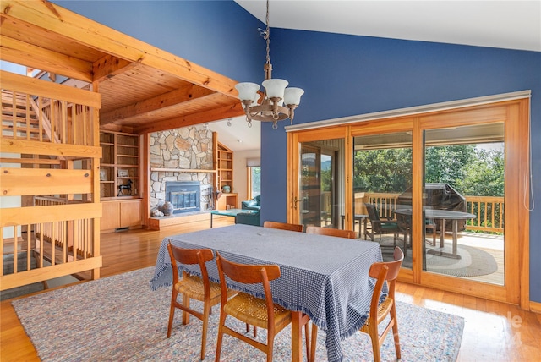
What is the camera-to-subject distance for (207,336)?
219 centimetres

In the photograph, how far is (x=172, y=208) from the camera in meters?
7.55

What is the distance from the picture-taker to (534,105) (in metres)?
2.53

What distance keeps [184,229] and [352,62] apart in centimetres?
546

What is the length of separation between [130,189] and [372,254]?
7013 millimetres

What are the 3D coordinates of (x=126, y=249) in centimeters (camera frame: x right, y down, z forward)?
(-264, 125, 498)

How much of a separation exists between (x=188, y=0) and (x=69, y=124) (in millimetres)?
2996

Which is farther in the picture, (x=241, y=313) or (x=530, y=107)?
(x=530, y=107)

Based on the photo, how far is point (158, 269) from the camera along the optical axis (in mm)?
2314

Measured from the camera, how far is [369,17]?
2867mm

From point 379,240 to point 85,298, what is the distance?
11.5 feet

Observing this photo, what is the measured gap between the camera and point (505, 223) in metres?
2.74

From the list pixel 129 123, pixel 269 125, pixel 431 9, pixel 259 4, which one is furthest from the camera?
pixel 129 123

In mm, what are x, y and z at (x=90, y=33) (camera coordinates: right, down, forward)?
(-1531, -1257, 2316)

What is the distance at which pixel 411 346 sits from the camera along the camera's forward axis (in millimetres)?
2049

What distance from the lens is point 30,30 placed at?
2871mm

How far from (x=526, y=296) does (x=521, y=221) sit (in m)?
0.72

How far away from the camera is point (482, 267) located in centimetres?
294

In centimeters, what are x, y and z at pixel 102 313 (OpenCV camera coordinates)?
(-157, 124, 255)

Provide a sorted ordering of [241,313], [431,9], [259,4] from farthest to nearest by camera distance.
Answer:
1. [259,4]
2. [431,9]
3. [241,313]

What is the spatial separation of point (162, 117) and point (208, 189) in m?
3.28

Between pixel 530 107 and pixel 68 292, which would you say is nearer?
pixel 530 107

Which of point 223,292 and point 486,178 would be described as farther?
point 486,178
